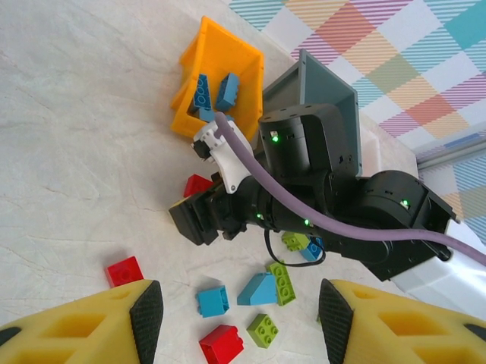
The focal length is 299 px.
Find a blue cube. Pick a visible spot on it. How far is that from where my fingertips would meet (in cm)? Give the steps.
Where the fingertips would meet: at (241, 295), depth ~ 9.3 cm
Blue cube: at (213, 301), depth ~ 37.4 cm
Ahead = object depth - fingertip depth = 37.4 - 9.3 = 28.1 cm
Right of the fingertips ~ -3.2 cm
Down from the fingertips ~ 11.4 cm
Total distance = sqrt(ahead**2 + right**2 + down**2) = sqrt(28.1**2 + (-3.2)**2 + 11.4**2) = 30.5 cm
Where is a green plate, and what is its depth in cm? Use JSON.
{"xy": [282, 281], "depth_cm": 46.7}
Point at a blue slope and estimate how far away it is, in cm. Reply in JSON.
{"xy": [258, 289], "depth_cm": 41.0}
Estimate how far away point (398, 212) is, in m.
0.214
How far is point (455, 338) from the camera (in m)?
0.057
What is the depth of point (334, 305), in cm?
8.0
